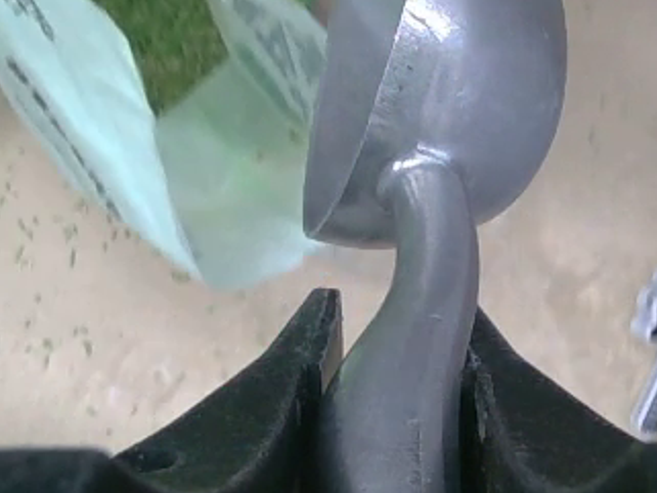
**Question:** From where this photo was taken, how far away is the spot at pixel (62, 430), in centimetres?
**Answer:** 52.6 centimetres.

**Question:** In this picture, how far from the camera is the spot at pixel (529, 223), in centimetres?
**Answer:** 48.4 centimetres.

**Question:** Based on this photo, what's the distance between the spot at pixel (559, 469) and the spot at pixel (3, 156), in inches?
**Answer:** 20.0 inches.

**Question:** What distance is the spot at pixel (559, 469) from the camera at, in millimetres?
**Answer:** 69 millimetres.

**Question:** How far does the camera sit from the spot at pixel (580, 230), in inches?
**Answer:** 18.9 inches.

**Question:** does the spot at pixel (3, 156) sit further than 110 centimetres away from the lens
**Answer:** No.

